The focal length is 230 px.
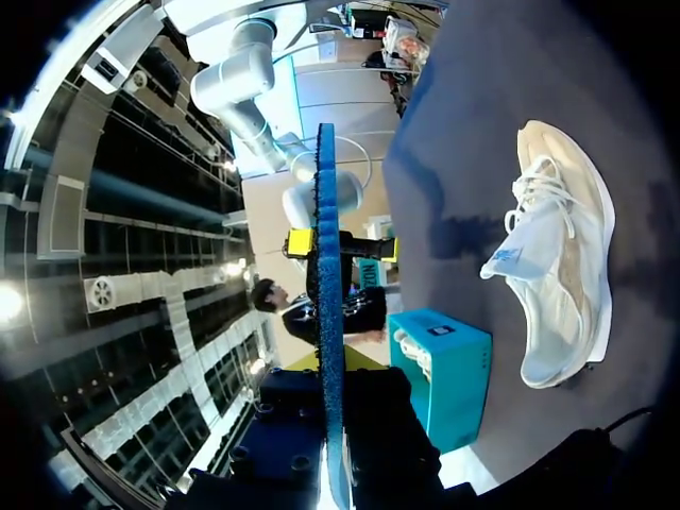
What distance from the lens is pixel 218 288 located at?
6.266 meters

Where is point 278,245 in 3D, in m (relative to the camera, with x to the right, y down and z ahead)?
(-0.611, -0.150, 2.265)

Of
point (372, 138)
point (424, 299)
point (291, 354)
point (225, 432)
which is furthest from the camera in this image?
point (225, 432)

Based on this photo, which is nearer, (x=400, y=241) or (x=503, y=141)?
(x=503, y=141)

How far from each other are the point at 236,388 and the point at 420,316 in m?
7.683

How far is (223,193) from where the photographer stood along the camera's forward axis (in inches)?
252.33

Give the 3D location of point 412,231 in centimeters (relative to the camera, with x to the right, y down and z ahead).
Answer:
(26.2, -10.3, 75.5)

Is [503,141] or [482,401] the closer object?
[503,141]

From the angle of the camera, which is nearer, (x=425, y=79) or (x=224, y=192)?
(x=425, y=79)

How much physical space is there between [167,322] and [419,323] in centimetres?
563.4

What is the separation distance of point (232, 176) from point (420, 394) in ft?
26.391

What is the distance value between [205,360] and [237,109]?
6.477m

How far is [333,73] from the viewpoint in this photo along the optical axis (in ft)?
6.654

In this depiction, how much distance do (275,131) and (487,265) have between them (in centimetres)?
199.8

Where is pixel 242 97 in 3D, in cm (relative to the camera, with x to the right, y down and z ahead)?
(-20.4, -35.0, 35.5)

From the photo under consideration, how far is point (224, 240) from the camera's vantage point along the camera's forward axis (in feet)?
22.117

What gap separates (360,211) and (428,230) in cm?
163.9

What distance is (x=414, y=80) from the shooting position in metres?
1.637

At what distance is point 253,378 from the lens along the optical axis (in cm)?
719.7

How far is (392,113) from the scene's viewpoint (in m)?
2.154

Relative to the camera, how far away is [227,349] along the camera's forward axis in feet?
20.043

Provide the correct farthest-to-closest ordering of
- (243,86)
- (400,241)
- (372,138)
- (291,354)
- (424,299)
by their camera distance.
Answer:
(291,354) → (372,138) → (400,241) → (424,299) → (243,86)

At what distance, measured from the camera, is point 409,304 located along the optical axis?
0.884 meters
